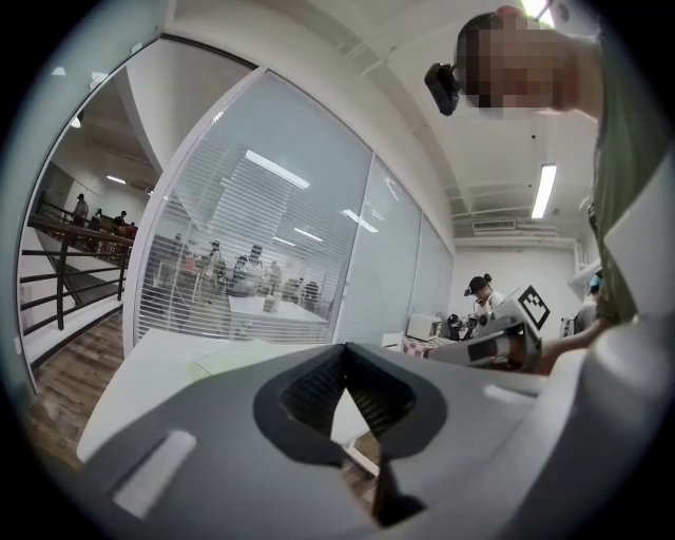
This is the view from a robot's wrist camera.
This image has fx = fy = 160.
If you measured straight from the surface at 363,294 to the surface at 468,261 with a ruler, what would you get? Tell me briefly.
Around 3600 millimeters, point to point.

Where along the depth axis is the surface at 464,250, counting from the camera? Tell me briefly.
3355 millimeters from the camera.

Where along the depth axis is the surface at 438,270, counting from the camera? Tell me briefly.
Close to 2454 millimeters.

What depth does the camera see the surface at 468,261 at? Tell me briefly.
3208 millimeters from the camera.

Which of the surface at 363,294 or the surface at 245,242 is the shorter distance from the camera? Tell me briefly.
the surface at 245,242

Work out how far the surface at 291,307 is from the surface at 224,230. Tell me briefly.
I'd say 503 millimeters.

what is distance of the surface at 291,307 to the camera
Tell me briefly.
Approximately 821 millimeters.

